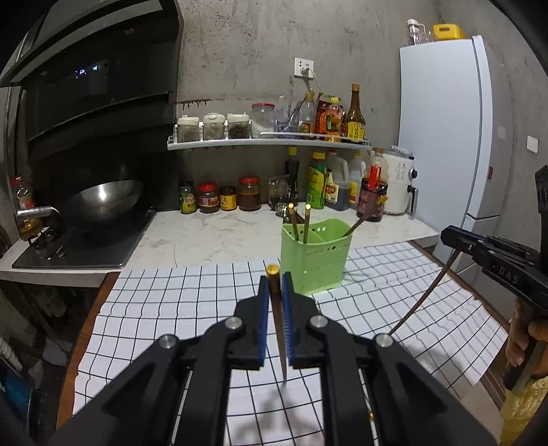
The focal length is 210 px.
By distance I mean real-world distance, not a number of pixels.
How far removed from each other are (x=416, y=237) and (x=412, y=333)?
503 millimetres

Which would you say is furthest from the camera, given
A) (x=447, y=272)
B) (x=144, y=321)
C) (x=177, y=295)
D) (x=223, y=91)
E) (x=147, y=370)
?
(x=223, y=91)

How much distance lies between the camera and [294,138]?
722 millimetres

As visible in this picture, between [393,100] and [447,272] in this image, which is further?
[393,100]

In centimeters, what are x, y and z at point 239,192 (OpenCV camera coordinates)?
(-13.5, -15.6, 83.0)

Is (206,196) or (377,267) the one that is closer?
(377,267)

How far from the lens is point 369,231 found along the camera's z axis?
71.8cm

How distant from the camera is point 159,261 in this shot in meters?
0.513

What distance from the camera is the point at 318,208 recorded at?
2.934ft

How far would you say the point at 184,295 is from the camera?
404mm

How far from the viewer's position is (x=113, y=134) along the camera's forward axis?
594 mm

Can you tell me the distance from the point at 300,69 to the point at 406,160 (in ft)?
1.943

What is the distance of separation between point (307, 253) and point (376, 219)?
553mm

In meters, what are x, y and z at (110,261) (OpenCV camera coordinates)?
(-0.468, 0.085, 0.471)

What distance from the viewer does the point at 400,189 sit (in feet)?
2.616

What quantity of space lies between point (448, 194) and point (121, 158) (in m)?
1.382

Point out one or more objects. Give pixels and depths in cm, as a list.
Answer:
- white counter (206,237): 64.7 cm
- checked cloth (164,309): 35.8 cm

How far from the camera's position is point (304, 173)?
883 mm
